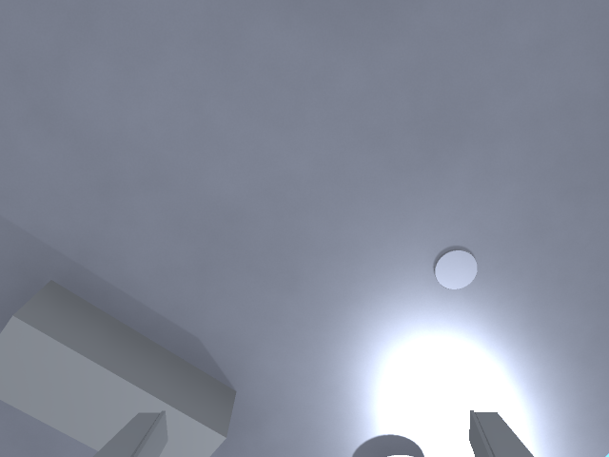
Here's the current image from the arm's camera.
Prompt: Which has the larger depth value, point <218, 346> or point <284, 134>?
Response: point <218, 346>

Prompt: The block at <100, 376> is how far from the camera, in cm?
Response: 26.6 centimetres

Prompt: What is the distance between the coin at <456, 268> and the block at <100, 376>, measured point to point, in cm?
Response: 19.2 centimetres

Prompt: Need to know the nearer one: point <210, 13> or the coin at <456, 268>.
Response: point <210, 13>

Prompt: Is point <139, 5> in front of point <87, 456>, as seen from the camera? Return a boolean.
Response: true

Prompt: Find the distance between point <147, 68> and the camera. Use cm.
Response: 25.3 centimetres

